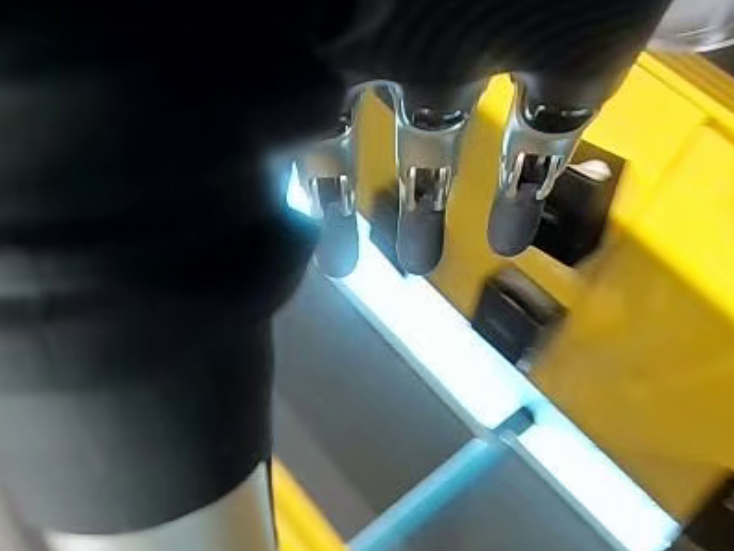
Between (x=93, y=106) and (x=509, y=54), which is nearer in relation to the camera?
(x=93, y=106)

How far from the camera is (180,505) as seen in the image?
0.232 feet

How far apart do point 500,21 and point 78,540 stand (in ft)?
0.282

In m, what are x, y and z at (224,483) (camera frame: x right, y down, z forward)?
(-0.019, 0.028, 0.073)

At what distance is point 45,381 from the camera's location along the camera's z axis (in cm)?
5.9

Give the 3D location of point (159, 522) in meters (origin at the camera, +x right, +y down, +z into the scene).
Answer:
(-0.027, 0.032, 0.071)

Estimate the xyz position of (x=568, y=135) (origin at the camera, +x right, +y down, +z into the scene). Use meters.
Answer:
(0.047, -0.032, 0.136)

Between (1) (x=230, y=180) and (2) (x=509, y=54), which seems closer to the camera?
(1) (x=230, y=180)

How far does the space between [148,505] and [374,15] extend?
2.52 inches

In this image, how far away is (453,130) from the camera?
0.471ft

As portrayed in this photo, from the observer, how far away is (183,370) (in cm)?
6.3

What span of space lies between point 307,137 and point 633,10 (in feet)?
0.148

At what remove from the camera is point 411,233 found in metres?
0.182

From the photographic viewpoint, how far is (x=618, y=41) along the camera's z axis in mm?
80

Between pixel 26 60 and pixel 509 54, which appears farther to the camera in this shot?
pixel 509 54

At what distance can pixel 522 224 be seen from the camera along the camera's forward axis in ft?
0.566

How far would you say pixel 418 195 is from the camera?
170mm

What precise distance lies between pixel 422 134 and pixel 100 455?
108 mm

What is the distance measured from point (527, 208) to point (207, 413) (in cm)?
12.5

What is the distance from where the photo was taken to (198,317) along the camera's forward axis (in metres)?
0.061

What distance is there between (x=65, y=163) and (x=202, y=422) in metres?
0.033
